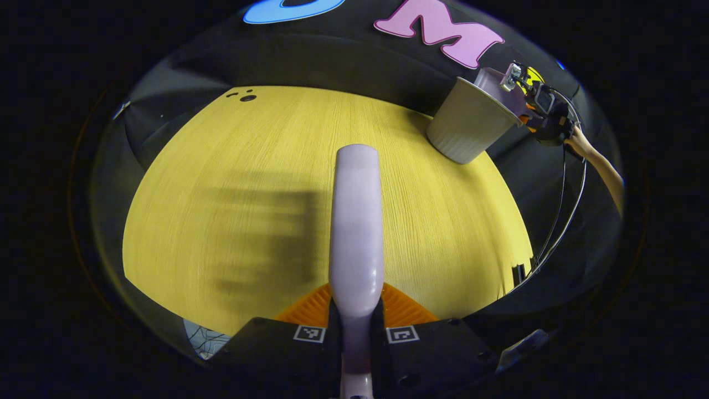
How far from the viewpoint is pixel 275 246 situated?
0.201 meters

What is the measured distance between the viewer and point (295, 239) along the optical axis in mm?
214

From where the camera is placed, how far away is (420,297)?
8.31 inches

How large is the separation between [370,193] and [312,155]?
21.6 centimetres

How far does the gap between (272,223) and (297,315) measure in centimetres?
16.2

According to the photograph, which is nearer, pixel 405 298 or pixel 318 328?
pixel 318 328

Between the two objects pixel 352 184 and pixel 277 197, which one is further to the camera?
pixel 277 197

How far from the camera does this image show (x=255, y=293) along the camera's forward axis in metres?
0.161

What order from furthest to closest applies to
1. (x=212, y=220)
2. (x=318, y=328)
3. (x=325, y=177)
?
(x=325, y=177)
(x=212, y=220)
(x=318, y=328)

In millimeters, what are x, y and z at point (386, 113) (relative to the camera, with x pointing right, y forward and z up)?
(102, 477, 315)

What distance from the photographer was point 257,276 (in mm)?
174

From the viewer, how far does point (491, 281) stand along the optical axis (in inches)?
10.08

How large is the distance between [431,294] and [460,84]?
522mm

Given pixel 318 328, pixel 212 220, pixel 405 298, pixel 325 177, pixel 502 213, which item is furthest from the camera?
pixel 502 213

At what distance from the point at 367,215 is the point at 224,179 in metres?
0.249

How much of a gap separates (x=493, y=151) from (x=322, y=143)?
2.770 ft

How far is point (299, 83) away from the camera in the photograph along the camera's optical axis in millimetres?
441

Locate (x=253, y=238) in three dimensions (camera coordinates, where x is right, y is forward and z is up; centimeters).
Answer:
(-12.9, 19.8, -5.2)

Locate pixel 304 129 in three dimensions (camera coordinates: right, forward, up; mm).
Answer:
(-105, 334, 177)

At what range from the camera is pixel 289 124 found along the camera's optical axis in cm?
33.2

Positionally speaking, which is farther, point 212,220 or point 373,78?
point 373,78

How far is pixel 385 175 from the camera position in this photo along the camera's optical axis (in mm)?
321

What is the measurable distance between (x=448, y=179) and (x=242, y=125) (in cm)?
49.5
